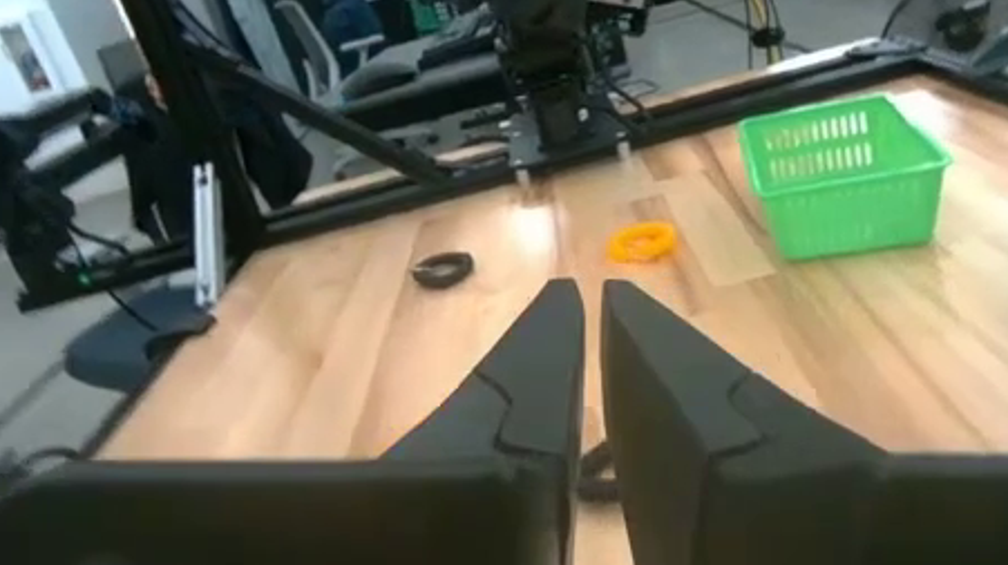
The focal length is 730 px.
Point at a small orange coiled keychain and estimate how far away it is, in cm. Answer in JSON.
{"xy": [642, 242], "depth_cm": 55.6}
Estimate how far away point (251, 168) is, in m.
0.893
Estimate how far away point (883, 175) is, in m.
0.422
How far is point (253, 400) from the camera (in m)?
0.496
